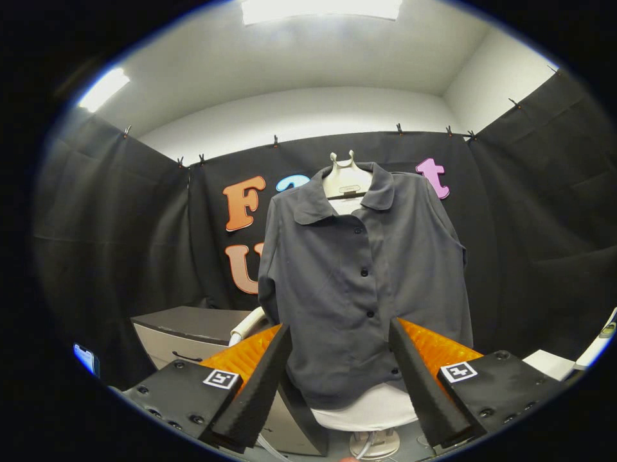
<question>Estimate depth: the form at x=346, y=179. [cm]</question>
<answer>approx. 51.1cm</answer>
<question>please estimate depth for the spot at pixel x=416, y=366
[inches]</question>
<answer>approx. 2.8in</answer>
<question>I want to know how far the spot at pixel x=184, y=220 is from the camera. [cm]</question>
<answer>approx. 126.6cm</answer>
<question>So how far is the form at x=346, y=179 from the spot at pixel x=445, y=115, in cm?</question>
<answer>approx. 226.5cm</answer>
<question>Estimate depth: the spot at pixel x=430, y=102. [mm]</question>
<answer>approx. 1692mm</answer>
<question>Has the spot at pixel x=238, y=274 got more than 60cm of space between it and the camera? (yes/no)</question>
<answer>yes</answer>
